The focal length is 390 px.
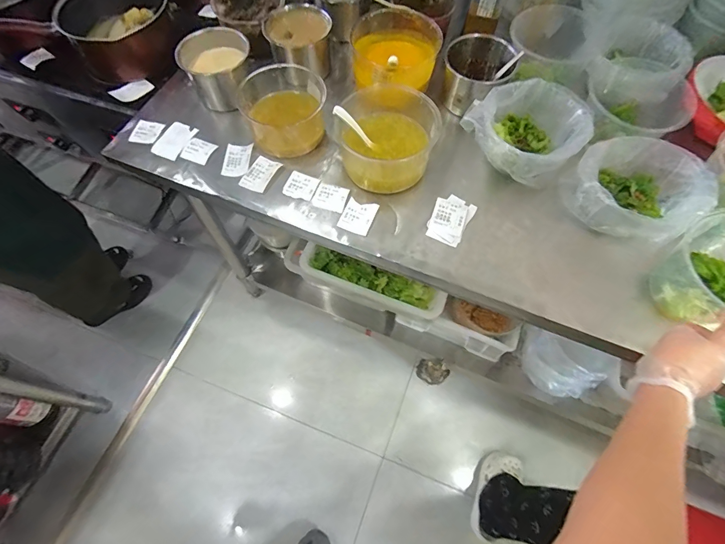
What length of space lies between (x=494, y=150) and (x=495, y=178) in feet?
0.394

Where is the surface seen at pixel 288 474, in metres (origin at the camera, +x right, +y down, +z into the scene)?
(-0.234, 0.638, 1.233)

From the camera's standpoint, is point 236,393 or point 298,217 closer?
point 298,217

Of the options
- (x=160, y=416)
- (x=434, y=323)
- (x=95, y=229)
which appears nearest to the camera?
(x=434, y=323)

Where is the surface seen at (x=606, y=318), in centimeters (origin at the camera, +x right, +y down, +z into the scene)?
(38.0, 7.3, 60.9)

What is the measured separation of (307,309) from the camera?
1369 mm

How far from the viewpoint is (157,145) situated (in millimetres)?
745

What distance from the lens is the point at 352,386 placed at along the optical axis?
51.77 inches

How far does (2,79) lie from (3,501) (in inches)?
40.81

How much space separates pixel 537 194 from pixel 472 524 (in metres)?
0.950

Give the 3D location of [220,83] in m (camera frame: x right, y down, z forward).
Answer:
(-0.270, -0.359, 0.746)

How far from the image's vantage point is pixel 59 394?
3.627 ft

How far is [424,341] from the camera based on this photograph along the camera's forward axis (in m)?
1.199

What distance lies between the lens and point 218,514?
1.199m

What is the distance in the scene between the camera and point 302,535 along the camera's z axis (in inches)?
44.69

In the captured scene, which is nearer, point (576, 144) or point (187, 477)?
point (576, 144)

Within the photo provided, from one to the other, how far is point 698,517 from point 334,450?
2.994 feet

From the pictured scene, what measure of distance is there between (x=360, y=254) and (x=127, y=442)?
1.142 m

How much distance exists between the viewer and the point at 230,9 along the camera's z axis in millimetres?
894

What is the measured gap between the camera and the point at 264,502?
1.200 meters

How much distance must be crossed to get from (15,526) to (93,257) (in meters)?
0.960

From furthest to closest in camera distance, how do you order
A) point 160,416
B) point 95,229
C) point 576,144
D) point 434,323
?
point 95,229
point 160,416
point 434,323
point 576,144
